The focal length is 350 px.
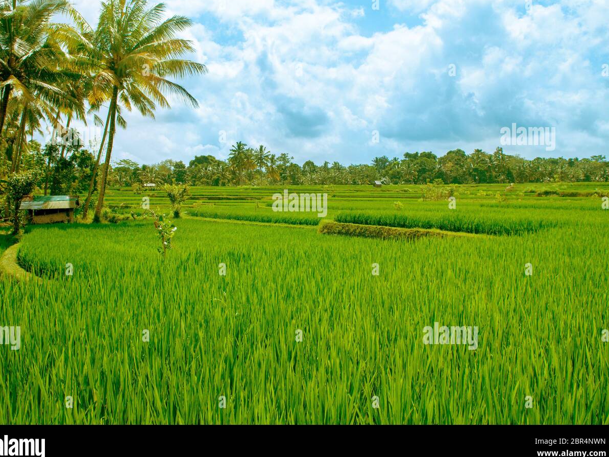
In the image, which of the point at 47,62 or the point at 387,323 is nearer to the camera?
the point at 387,323

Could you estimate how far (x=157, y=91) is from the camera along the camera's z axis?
13.7 metres

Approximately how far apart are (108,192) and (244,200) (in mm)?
15038

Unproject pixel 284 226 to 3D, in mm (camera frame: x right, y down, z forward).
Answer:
(-648, -52, 11296)

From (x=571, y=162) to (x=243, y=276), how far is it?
3193 inches

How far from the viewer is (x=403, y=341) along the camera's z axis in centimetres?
177

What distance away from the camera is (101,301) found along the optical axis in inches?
105

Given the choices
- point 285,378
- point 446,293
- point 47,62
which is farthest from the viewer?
point 47,62

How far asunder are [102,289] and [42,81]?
1237 cm

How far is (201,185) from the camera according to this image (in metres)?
50.7

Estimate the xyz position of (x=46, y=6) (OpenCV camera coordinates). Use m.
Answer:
(-8.37, -7.19, 11.24)

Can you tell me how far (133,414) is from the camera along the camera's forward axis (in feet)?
4.00

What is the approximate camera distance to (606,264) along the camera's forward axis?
3822 millimetres

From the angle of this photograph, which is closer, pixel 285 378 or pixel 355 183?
pixel 285 378

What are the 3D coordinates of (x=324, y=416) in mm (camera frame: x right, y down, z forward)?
(70, 655, 1227)

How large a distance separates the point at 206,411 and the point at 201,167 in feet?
189

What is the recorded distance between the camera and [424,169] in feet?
188

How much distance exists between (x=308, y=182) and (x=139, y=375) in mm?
55127

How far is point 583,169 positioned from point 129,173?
217 feet

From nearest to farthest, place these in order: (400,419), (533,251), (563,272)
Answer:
(400,419) → (563,272) → (533,251)

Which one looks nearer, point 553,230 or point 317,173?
point 553,230

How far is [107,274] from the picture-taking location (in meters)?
3.59

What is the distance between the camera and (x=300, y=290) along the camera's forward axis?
2976 mm
